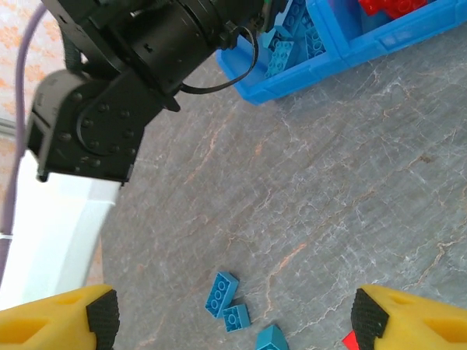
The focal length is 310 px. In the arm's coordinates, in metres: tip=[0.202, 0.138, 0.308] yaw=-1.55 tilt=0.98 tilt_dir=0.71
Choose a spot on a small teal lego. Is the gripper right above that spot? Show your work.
Small teal lego: at (224, 288)
Where the gripper would land: (439, 270)
Error right in the picture ~ -0.275 m
Error up in the picture ~ -0.031 m
Picture right, in the arm's axes = (cos(yaw), sin(yaw)) = (cos(-1.55), sin(-1.55)) = (0.021, -1.000)
Picture up, in the arm's axes = (-sin(yaw), cos(yaw)) = (1.000, 0.021)
Move = error right * picture right + error up * picture up = -0.275 * (0.021, -1.000) + (-0.031) * (1.000, 0.021) = (-0.037, 0.274) m
Goal = tip + move = (0.202, 0.138) + (-0.037, 0.274) = (0.165, 0.412) m
Length of the move = sqrt((-0.037)**2 + 0.274**2) = 0.276 m
Lined up (within 0.02 m)? 0.276 >= 0.02, so no
